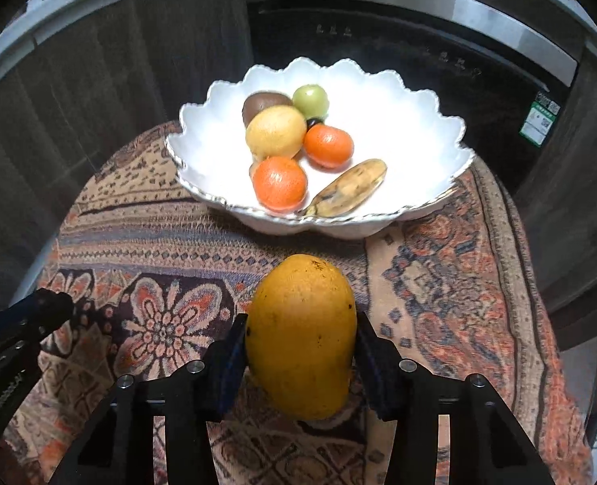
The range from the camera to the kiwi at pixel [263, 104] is 9 inches.
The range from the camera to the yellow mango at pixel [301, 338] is 3 inches.
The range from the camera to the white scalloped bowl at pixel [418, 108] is 9 inches.
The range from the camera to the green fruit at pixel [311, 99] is 10 inches.
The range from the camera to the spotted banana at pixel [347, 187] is 7 inches.
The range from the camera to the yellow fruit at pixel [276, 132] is 8 inches.
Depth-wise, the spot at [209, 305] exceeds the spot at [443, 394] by 5 inches.
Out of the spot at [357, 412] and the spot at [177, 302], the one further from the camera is the spot at [177, 302].
